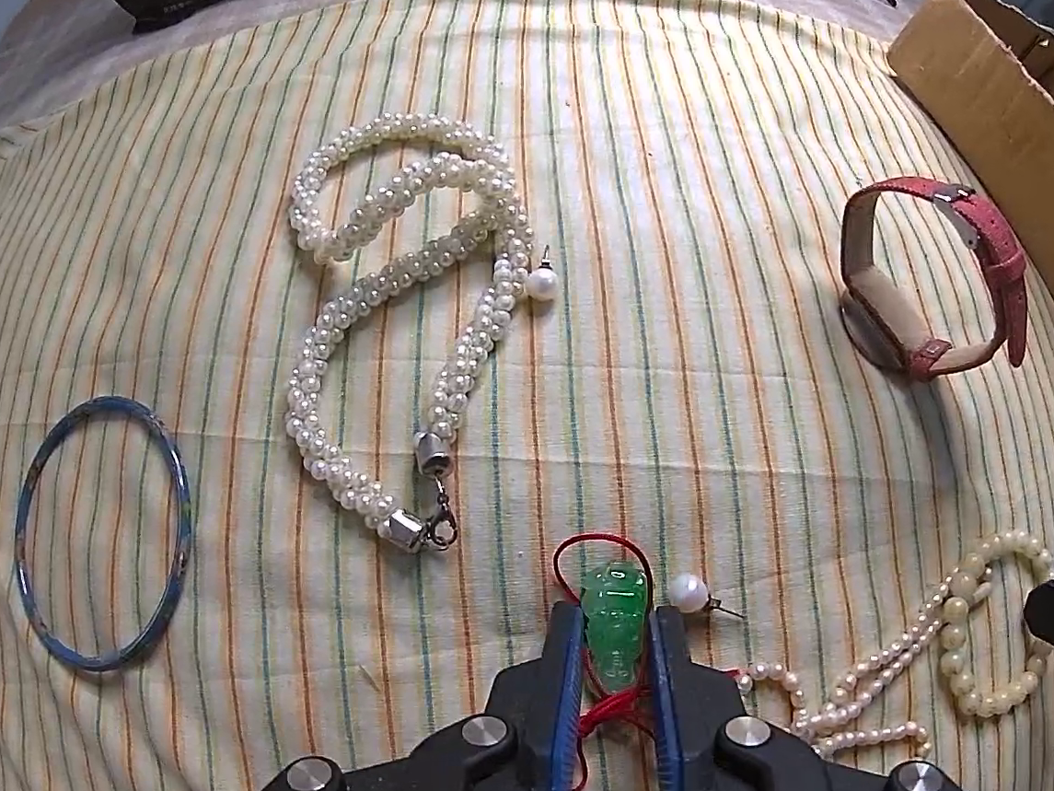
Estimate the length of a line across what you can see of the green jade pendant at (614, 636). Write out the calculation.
Real size ≈ 2.9 cm
Edges: (614, 563), (614, 692)
Size in pixels = 692 - 563 = 129 px
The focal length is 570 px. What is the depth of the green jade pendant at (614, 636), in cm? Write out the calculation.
Depth = focal length * real size / size in pixels = 570 * 2.9 / 129 = 12.8 cm
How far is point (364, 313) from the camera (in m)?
0.128
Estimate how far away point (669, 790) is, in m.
0.072
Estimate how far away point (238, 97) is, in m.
0.136
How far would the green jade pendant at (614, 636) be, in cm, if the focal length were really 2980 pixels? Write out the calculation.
Depth = focal length * real size / size in pixels = 2980 * 2.9 / 129 = 67.0 cm
